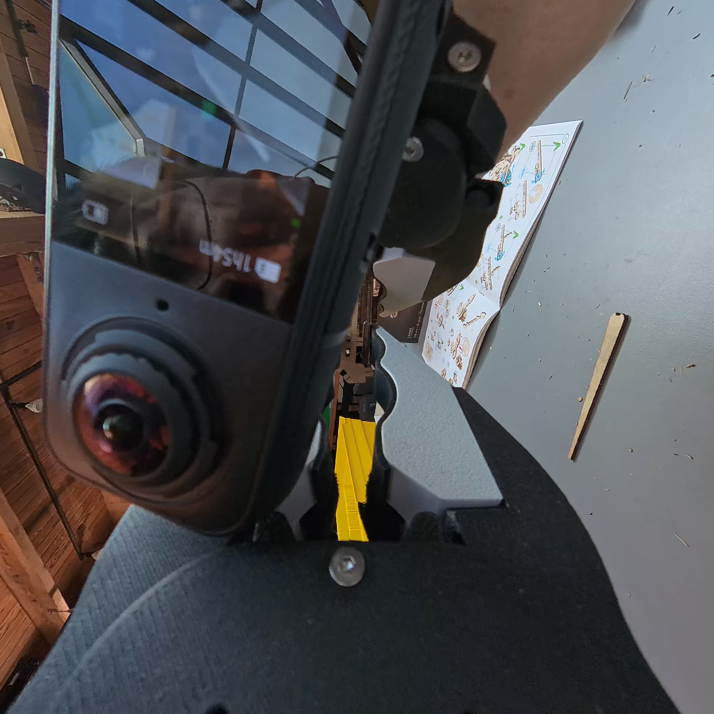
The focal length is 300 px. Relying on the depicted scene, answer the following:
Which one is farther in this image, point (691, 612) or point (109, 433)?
point (691, 612)

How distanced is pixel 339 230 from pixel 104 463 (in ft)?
0.18

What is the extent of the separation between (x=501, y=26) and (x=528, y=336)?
234 mm

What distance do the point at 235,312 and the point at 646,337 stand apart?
225 mm

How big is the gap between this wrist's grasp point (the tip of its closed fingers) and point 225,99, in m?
0.11

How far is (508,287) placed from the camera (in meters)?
0.29

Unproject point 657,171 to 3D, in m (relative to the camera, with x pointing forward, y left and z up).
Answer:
(0.172, -0.172, 0.106)

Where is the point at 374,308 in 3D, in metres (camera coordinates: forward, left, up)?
(0.152, -0.009, 0.025)

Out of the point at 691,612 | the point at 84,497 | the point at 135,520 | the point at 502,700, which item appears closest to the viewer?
the point at 502,700

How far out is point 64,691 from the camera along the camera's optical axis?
4.0 cm

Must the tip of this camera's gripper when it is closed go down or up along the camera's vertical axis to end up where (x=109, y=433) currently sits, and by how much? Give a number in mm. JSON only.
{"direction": "down", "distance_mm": 27}

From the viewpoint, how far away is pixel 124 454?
50mm

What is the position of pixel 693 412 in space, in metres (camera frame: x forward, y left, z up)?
(0.150, -0.168, -0.028)

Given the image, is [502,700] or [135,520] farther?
[135,520]

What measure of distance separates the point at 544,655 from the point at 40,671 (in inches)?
2.84

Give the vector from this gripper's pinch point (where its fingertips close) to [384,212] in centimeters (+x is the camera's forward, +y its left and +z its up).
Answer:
(-10.3, -0.5, 1.0)

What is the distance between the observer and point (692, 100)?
0.16 m

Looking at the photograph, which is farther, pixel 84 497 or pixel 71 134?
pixel 84 497

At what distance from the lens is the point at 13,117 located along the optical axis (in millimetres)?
2190

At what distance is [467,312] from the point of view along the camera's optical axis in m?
0.35

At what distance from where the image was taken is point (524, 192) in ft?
0.91

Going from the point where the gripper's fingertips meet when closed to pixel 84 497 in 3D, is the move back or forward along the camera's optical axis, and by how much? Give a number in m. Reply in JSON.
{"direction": "forward", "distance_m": 3.453}

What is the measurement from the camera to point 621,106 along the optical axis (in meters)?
0.19

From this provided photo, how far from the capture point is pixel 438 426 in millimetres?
81

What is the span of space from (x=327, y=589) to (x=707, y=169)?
24.5cm

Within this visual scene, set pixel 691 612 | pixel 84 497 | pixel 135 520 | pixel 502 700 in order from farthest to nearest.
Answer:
pixel 84 497
pixel 691 612
pixel 135 520
pixel 502 700

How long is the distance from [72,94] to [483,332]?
0.33m
